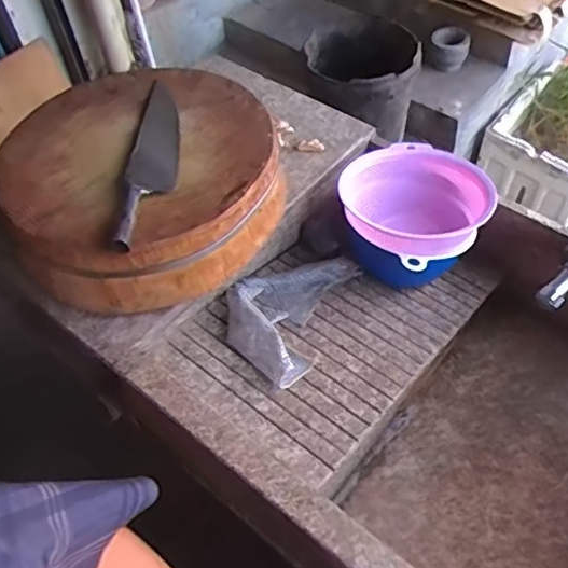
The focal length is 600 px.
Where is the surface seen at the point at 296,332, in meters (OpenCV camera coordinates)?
(0.019, 0.070, 0.871)

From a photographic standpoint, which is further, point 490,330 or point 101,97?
point 490,330

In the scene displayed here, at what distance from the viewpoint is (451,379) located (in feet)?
3.190

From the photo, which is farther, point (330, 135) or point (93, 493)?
point (330, 135)

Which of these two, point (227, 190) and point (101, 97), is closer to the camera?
point (227, 190)

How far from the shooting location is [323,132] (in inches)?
40.58

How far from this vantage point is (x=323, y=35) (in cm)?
165.8

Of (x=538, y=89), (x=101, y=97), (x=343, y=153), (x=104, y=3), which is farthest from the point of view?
(x=538, y=89)

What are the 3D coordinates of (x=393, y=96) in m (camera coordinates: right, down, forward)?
(0.281, -0.480, 1.528)

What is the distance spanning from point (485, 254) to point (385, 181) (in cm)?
22.8

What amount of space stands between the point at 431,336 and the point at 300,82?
3.111 ft

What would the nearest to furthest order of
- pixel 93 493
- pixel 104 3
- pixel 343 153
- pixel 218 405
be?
1. pixel 93 493
2. pixel 218 405
3. pixel 343 153
4. pixel 104 3

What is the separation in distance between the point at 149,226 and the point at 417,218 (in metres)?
0.478

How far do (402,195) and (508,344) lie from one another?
308 mm

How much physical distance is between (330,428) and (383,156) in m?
0.460

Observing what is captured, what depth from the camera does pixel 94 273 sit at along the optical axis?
2.509 feet

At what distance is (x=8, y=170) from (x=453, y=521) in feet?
2.616

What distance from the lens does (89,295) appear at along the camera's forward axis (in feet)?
2.624

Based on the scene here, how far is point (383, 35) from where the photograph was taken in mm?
1616

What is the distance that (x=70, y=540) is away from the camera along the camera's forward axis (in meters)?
0.307

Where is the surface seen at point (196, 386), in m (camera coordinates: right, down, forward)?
(-0.112, 0.131, 0.780)

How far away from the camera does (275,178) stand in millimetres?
841

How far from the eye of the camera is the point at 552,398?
37.66 inches
